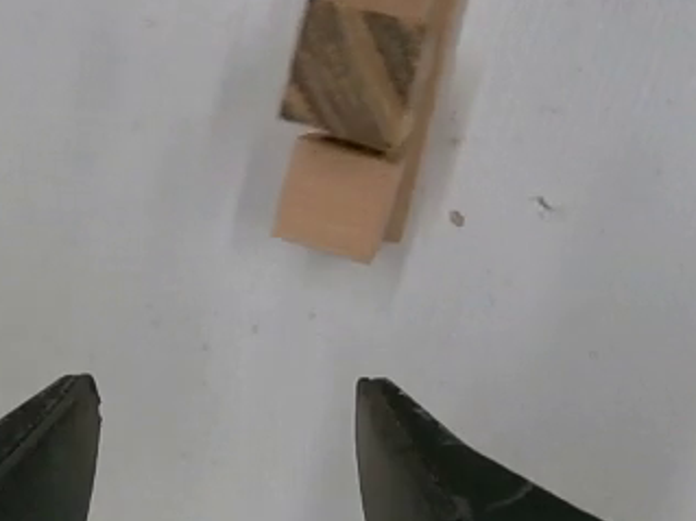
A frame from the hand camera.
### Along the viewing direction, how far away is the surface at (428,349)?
29.4 centimetres

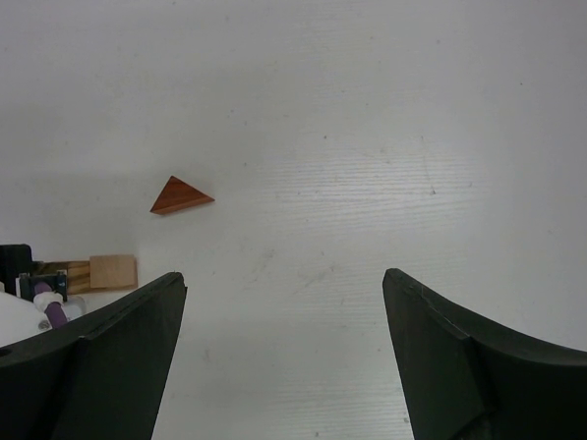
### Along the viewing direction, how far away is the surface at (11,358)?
7.0 centimetres

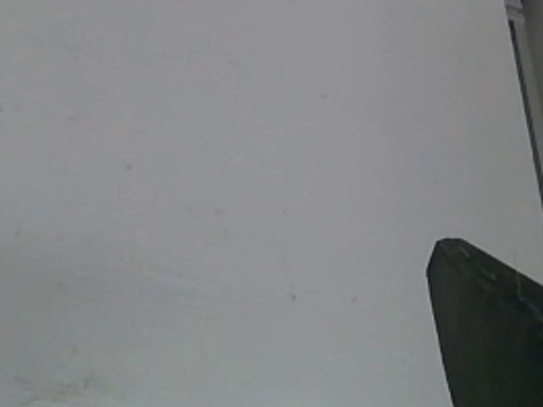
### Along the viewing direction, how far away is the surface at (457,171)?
56.3 centimetres

